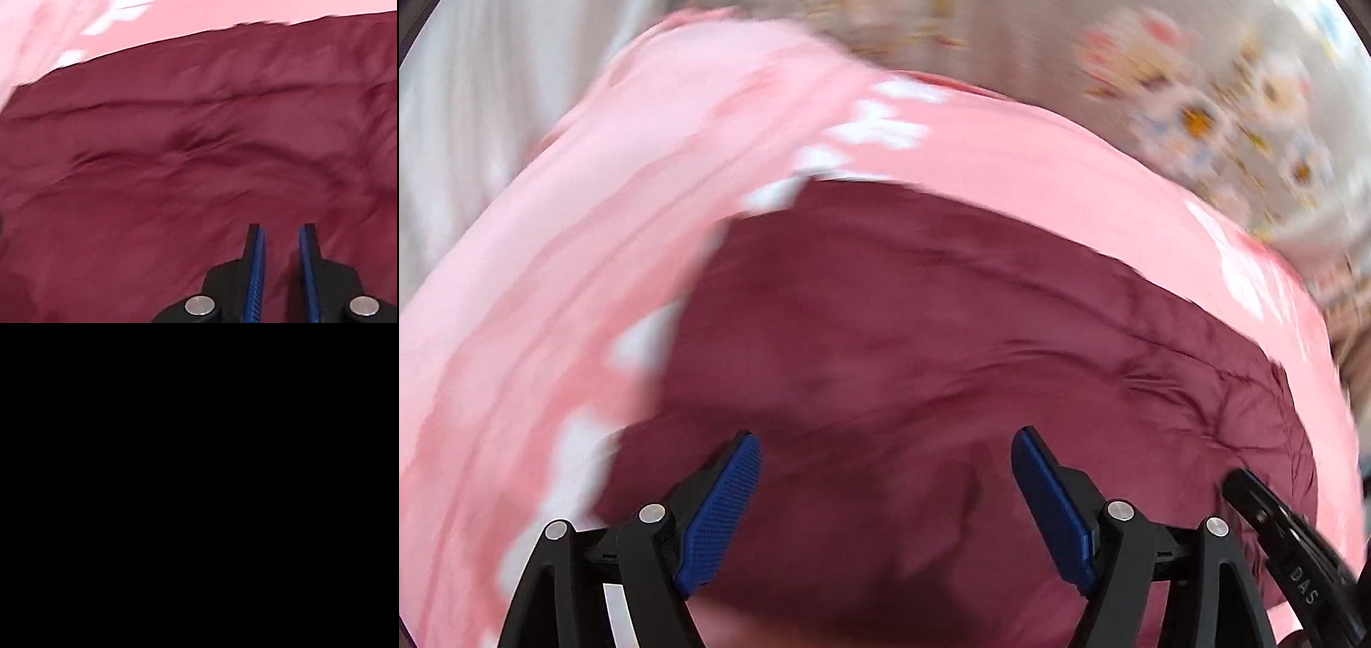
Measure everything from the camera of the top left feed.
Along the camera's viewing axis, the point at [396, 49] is 168 millimetres out.
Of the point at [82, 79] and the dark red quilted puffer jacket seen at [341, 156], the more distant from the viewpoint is the point at [82, 79].
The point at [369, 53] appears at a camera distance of 175 millimetres.
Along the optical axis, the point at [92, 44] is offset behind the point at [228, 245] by 298 millimetres.
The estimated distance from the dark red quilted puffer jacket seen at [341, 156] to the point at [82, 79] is 205 millimetres.
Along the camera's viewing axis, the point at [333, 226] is 135 millimetres out.
